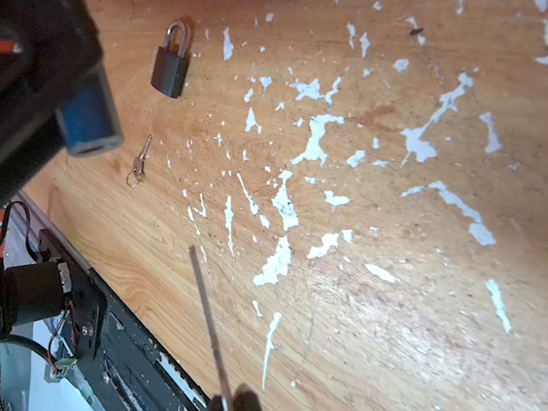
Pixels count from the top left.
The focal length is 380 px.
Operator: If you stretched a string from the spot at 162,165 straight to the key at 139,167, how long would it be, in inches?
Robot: 1.4
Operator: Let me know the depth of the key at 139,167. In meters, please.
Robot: 0.327
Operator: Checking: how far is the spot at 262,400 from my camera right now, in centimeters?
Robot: 23.9
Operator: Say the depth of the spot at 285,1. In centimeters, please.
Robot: 21.6
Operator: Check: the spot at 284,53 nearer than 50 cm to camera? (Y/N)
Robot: Y
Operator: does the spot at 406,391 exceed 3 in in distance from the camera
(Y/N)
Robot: Y
